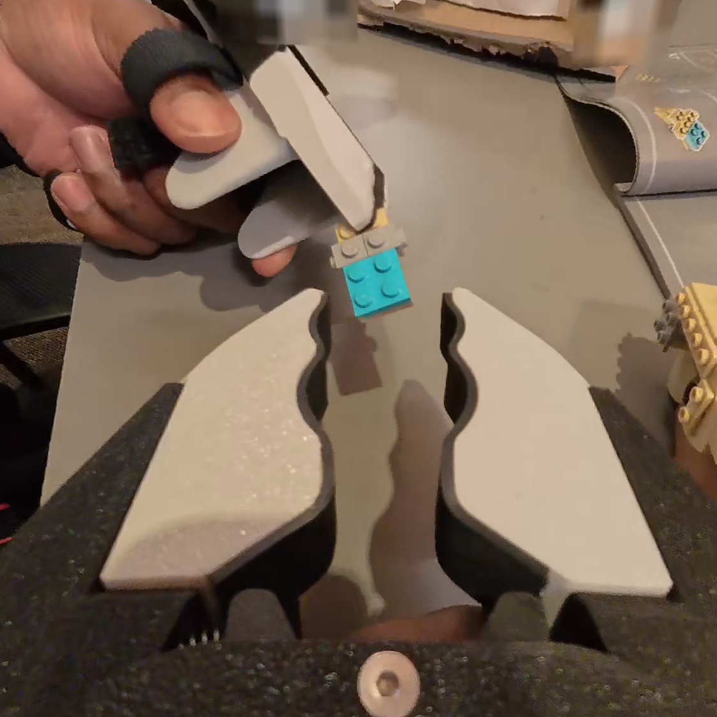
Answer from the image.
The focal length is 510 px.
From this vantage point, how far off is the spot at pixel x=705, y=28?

339 millimeters, roughly.

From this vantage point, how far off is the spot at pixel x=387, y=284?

139 millimeters, roughly.

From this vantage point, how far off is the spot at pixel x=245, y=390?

94 millimeters, roughly.

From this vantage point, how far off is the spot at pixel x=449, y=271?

233 millimeters, roughly.

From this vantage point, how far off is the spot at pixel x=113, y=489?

77 millimeters, roughly.

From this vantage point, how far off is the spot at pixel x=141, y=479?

78 millimeters, roughly.

